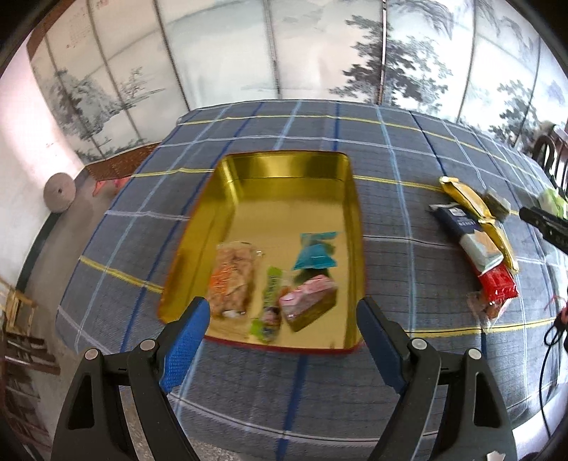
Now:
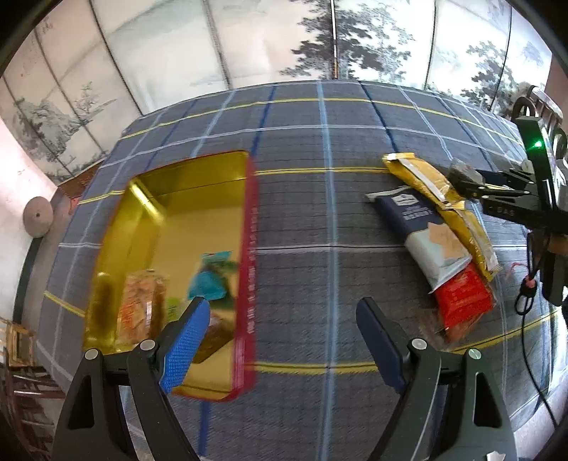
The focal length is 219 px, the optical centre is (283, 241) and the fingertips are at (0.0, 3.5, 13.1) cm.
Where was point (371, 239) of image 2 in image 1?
[434, 238]
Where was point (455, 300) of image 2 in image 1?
[494, 284]
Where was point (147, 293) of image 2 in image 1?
[246, 261]
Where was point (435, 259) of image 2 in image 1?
[482, 252]
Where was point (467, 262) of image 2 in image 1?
[501, 259]
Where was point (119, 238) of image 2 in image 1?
[204, 209]
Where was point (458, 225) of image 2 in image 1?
[493, 234]
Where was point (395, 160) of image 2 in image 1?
[448, 182]
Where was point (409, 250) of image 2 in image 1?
[463, 246]
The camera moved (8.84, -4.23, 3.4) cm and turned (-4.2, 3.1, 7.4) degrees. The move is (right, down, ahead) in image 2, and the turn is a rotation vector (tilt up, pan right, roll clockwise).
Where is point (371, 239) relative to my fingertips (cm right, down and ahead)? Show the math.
Match in image 1: (434, 238)
Lens distortion: too large to triangulate
Depth by eye ~ 20.4 cm
Right of the camera ~ 8.7 cm
Down from the camera ~ -0.1 cm
From the fingertips = (right, down, depth) - fingertips = (8.7, -0.1, 20.4) - (0.0, 3.5, 13.1) = (8.7, -3.6, 7.3) cm
Between the fingers? no
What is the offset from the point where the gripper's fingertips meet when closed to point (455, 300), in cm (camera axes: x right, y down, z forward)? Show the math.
Match in image 1: (494, 284)
Lens distortion: too large to triangulate
Depth by eye ~ 13.1 cm
Right of the camera ~ 13.8 cm
Down from the camera ~ 4.8 cm
From the fingertips = (right, down, depth) - fingertips = (13.8, 4.8, 13.1) - (0.0, 3.5, 13.1) = (13.8, 1.3, 0.0) cm
Between the fingers? no
